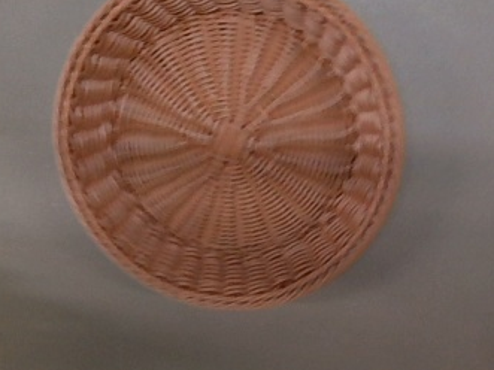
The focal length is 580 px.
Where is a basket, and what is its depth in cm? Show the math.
Position in the image: (229, 130)
Edges: (56, 150), (401, 116)
Size in the image = √((401 − 56)² + (150 − 116)²) = 347 px
True size ≈ 29.1 cm
Depth = focal length × true size / size in the image = 580 × 29.1 / 347 = 48.6 cm
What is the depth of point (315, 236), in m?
0.541
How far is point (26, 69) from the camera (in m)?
0.528
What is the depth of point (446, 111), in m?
0.516
